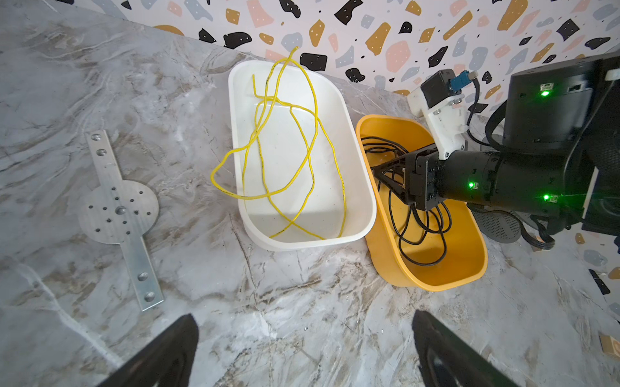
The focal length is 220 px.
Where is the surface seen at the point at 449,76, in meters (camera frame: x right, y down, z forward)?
(0.161, -0.133, 0.243)

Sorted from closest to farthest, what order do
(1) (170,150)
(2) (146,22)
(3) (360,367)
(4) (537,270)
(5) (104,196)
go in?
1. (5) (104,196)
2. (3) (360,367)
3. (1) (170,150)
4. (2) (146,22)
5. (4) (537,270)

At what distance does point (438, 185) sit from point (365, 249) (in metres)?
0.12

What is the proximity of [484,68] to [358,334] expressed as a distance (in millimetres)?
614

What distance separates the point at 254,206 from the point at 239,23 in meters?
0.30

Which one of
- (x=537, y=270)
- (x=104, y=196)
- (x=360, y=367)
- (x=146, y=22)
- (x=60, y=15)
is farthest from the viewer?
(x=537, y=270)

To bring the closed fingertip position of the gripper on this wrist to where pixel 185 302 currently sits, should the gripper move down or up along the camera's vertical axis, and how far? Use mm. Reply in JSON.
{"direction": "down", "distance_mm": 42}

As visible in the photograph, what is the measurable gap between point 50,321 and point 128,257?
6.7 centimetres

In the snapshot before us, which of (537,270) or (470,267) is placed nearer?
(470,267)

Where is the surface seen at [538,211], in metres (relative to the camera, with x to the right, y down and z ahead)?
(0.211, 0.006, 0.196)

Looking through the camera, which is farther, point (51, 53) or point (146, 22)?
point (146, 22)

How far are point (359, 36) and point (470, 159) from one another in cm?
31.3

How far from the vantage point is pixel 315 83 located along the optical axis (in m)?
0.32

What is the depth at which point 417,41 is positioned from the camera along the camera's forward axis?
1.418 ft

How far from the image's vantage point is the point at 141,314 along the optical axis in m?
0.20

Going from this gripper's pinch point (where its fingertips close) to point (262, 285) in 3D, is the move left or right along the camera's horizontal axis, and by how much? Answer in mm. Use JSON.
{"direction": "left", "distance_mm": 49}

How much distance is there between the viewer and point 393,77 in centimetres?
49.8

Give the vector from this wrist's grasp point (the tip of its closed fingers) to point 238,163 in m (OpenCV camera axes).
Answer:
(-0.068, -0.090, 0.128)

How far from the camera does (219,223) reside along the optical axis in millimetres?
259

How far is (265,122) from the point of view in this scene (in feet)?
1.04

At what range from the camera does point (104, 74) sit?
0.28 m

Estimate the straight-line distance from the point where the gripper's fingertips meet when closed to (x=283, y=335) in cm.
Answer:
16.7

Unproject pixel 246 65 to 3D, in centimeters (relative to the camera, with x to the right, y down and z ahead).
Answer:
(-7.8, -17.0, 28.5)

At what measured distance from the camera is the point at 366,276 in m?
0.30

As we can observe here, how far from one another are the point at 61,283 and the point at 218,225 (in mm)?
138

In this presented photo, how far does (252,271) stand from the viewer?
0.826 feet

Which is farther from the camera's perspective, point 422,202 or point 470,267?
point 470,267
